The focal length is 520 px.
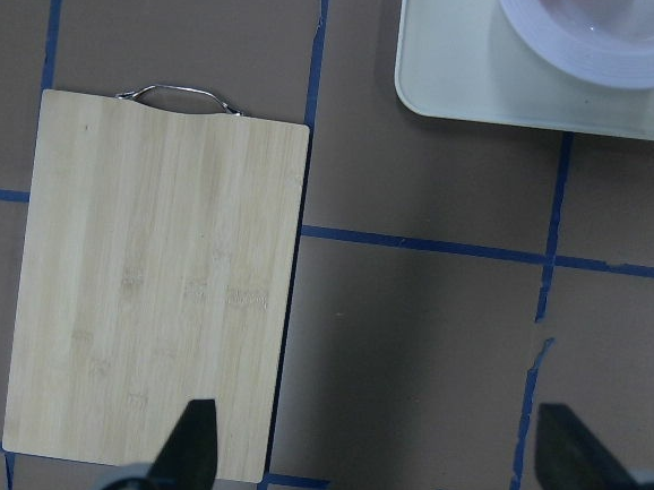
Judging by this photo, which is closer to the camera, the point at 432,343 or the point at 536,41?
the point at 536,41

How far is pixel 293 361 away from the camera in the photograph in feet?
1.619

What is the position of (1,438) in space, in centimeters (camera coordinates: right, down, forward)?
(-30.7, 18.3, 49.2)

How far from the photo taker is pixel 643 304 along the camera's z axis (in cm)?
49.3

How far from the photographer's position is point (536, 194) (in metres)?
0.488

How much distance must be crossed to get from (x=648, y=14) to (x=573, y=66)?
0.363 ft

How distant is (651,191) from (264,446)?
0.431 meters

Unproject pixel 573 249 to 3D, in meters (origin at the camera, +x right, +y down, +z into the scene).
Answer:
(0.229, 0.004, 0.489)

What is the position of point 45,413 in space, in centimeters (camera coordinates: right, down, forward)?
(-25.7, 15.4, 47.9)

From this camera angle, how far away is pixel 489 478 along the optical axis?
502 millimetres

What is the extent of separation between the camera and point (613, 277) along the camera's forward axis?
49.1 centimetres

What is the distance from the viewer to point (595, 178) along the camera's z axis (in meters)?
0.489

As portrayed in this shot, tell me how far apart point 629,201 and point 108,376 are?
1.665ft

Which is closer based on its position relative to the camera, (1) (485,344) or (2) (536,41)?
(2) (536,41)

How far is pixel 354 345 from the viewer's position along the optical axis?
0.494 metres

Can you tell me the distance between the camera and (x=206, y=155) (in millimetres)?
471

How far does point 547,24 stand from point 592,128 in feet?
0.346

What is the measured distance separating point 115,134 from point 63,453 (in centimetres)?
29.6

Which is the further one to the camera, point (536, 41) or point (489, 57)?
point (489, 57)

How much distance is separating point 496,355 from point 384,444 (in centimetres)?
13.5

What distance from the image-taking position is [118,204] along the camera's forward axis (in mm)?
470
